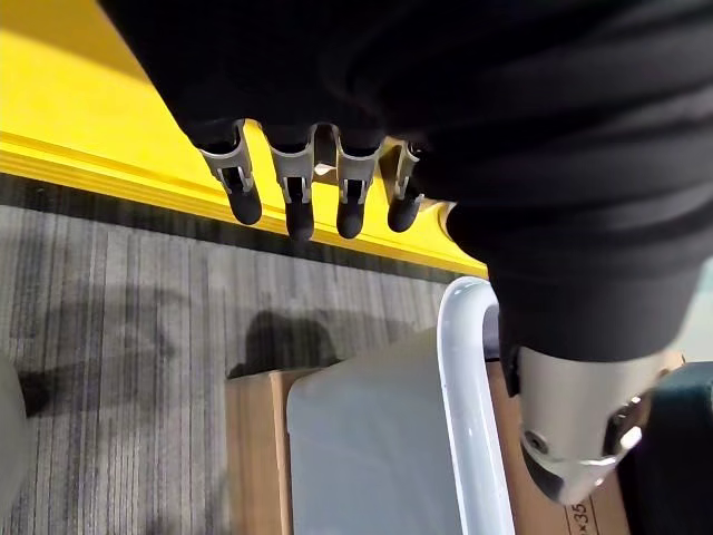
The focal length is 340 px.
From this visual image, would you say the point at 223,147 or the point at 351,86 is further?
the point at 223,147

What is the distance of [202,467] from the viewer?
54.3 cm

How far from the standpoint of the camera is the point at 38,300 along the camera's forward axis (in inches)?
18.24

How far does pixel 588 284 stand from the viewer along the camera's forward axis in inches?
2.46

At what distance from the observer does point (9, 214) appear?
18.27 inches

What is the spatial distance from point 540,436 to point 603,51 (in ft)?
0.285

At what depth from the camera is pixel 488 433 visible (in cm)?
24.7

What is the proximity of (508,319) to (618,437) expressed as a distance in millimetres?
39

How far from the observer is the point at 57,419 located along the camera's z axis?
454 mm

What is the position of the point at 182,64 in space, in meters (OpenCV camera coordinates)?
(-0.038, -0.045, 0.070)

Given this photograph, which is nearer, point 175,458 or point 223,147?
point 223,147

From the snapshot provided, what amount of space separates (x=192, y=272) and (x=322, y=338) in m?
0.283

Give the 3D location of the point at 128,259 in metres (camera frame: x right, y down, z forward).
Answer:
(-0.376, -0.032, 0.535)

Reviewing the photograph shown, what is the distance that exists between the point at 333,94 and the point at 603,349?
3.08 inches

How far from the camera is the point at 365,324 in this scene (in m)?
0.791

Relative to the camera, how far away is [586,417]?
79mm

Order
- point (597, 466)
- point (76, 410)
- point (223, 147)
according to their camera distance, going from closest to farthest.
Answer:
point (597, 466) → point (223, 147) → point (76, 410)

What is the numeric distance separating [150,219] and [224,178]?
529 mm

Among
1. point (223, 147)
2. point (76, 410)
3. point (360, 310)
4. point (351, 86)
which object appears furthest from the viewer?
point (360, 310)

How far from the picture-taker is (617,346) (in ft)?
0.220

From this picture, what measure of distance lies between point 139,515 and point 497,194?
0.658 metres

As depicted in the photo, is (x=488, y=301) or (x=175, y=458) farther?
(x=175, y=458)

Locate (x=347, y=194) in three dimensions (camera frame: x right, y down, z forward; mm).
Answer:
(-9, -41, 164)
